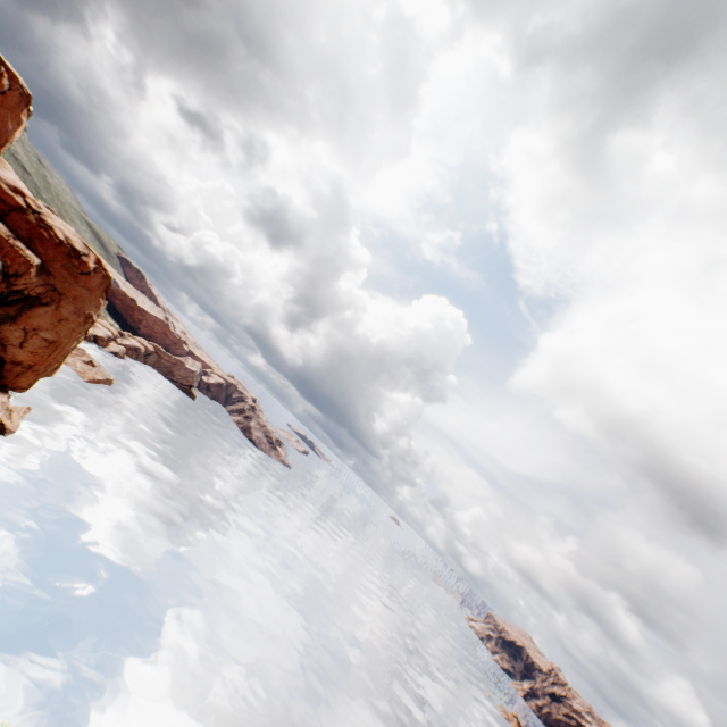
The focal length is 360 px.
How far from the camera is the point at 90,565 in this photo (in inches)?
1321

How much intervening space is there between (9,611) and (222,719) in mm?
18936

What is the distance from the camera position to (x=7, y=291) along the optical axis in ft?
131

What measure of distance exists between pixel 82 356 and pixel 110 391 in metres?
8.76

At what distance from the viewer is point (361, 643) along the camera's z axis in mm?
64688

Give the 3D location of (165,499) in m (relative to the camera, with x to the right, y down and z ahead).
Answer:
(-29.24, 20.03, 53.62)

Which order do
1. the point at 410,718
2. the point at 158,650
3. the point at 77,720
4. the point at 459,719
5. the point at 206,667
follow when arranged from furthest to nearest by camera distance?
the point at 459,719 → the point at 410,718 → the point at 206,667 → the point at 158,650 → the point at 77,720

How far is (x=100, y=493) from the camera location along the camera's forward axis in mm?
43219

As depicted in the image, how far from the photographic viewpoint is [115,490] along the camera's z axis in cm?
4600

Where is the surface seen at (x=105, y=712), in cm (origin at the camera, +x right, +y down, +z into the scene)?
(-1742, 2354, 2450)

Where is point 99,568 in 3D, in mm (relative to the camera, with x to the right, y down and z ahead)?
(-24726, 19196, 34031)

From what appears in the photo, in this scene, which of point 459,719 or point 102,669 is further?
point 459,719

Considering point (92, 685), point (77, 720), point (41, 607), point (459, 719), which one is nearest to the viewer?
point (77, 720)

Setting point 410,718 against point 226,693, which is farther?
point 410,718

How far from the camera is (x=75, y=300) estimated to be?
48750mm

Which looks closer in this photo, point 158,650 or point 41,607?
point 41,607

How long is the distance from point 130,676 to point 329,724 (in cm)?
2525

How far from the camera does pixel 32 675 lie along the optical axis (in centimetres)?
2309

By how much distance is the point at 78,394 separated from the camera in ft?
197

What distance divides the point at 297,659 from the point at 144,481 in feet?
105

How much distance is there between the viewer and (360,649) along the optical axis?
62562 mm

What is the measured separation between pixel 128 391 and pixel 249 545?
4407 centimetres

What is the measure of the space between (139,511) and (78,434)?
1462 centimetres
